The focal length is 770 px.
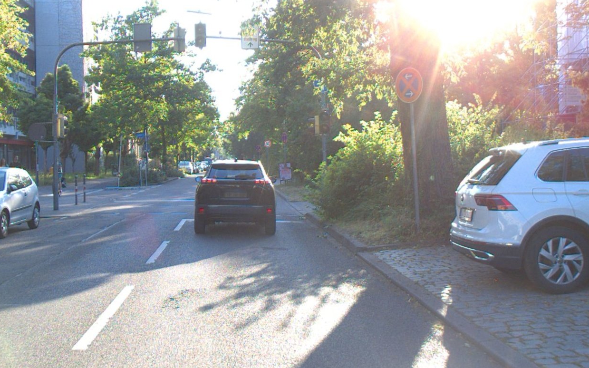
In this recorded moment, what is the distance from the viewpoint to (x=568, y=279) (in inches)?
326

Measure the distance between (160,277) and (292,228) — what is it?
27.8 feet

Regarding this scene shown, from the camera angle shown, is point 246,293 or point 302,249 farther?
point 302,249

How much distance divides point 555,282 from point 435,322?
64.0 inches

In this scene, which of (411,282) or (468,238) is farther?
(411,282)

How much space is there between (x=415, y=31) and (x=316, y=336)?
798cm

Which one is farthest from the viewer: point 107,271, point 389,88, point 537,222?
point 389,88

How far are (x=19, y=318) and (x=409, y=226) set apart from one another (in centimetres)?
797

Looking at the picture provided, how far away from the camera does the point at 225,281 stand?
10076 mm

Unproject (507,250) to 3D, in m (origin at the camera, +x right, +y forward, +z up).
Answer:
(2.34, 8.67, -0.70)

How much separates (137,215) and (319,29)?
12273 mm

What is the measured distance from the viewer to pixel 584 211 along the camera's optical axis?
28.5 feet

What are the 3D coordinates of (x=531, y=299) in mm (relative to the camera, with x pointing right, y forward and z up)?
(2595, 8660, -1204)

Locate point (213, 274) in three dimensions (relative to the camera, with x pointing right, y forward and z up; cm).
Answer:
(-113, 1070, -120)

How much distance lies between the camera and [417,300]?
915 centimetres

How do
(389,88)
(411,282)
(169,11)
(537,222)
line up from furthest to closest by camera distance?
(169,11), (389,88), (411,282), (537,222)

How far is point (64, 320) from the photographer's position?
7476 millimetres

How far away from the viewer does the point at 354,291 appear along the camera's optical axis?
946 cm

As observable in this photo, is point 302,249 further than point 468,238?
Yes

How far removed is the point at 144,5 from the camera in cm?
5664

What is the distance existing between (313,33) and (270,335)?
6900mm

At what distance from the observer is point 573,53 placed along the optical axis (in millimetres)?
52335

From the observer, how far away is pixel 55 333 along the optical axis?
6.96 meters
